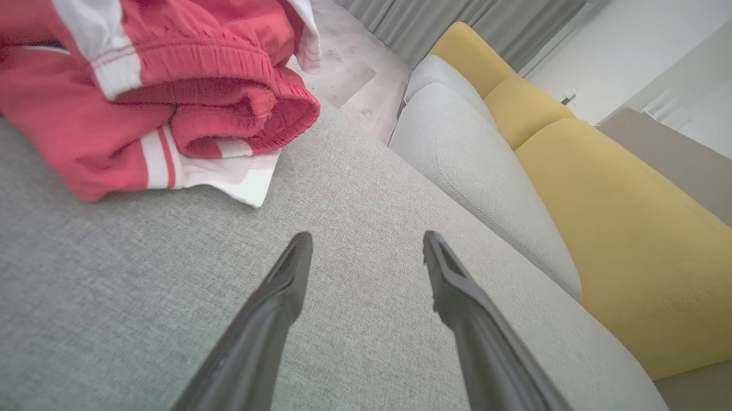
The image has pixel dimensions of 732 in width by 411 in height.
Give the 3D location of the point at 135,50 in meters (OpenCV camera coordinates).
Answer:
(-0.101, -0.074, 0.117)

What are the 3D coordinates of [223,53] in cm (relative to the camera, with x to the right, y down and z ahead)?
(-7.0, -8.1, 13.4)

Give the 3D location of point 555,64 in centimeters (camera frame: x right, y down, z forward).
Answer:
(171.9, -140.4, 247.0)

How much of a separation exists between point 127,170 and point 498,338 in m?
0.167

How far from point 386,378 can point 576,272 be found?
79.9 cm

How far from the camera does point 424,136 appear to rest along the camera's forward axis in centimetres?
79.4

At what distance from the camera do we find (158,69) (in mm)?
122

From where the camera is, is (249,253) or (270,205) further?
(270,205)

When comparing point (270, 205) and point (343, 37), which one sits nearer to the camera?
point (270, 205)

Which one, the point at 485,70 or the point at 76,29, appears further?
the point at 485,70

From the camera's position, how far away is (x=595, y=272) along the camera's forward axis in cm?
76.7

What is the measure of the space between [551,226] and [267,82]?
0.873 meters

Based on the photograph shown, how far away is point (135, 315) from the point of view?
0.375 feet

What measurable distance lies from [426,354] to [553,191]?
1.166 meters

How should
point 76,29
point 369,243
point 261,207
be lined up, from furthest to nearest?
point 369,243
point 261,207
point 76,29

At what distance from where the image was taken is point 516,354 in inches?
2.40

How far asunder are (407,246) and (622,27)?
2.845m

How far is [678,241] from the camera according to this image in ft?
2.111

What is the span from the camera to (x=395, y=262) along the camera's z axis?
22.6 cm

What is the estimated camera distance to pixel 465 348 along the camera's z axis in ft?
0.238

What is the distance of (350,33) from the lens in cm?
244.2

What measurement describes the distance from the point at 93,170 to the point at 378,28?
366.2 centimetres

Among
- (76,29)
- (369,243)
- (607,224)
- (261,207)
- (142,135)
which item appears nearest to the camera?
(76,29)
